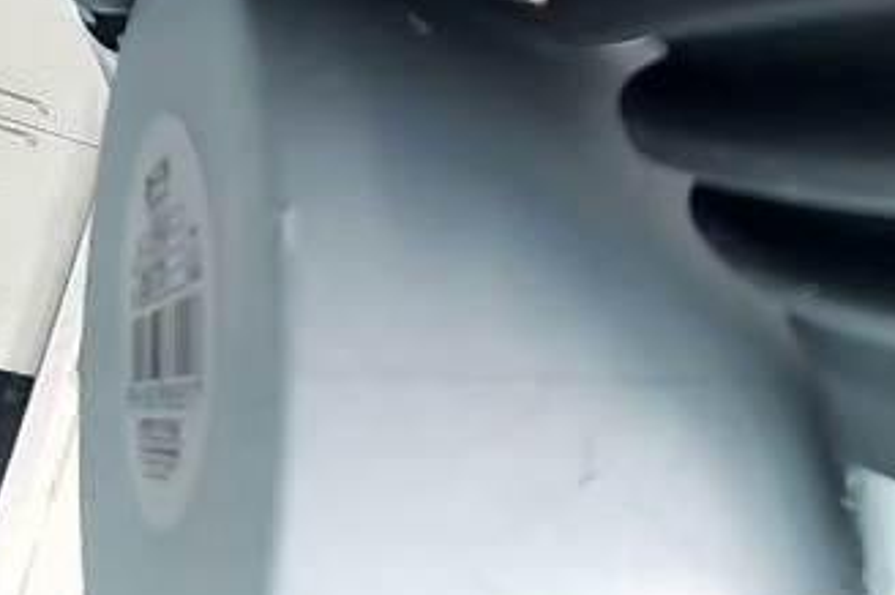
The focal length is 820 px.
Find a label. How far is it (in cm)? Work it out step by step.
Position in the image: (165, 214)
Edge pixels: (169, 115), (169, 525)
Size in the image = 525 - 115 = 410 px
Real size ≈ 4.0 cm
Distance from the camera = focal length · real size / size in the image = 820 · 4.0 / 410 = 8.0 cm
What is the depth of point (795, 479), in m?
0.075
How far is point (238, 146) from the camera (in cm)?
6.8
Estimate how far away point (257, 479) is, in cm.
6.2
